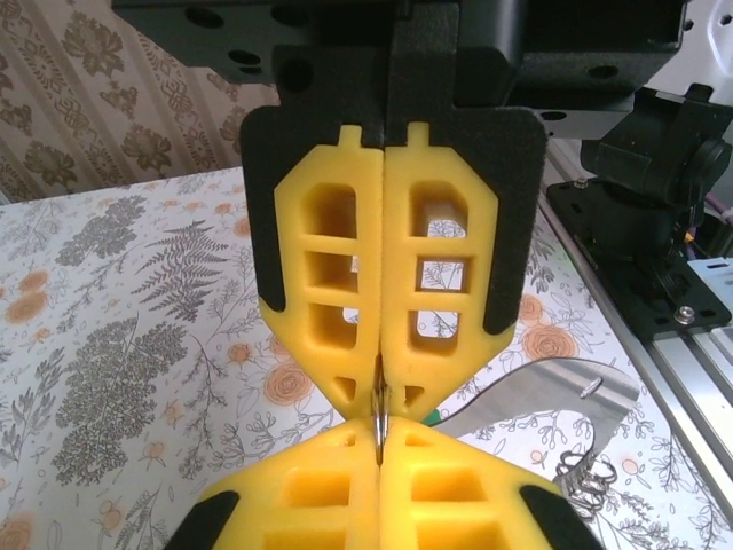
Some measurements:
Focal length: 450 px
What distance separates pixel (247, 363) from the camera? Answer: ~365mm.
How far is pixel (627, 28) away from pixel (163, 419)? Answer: ~363mm.
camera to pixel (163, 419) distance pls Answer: ~337mm.
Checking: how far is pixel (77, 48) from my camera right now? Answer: ~529mm.
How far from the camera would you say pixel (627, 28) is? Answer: ~84mm.
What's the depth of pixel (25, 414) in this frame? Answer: ~356mm.
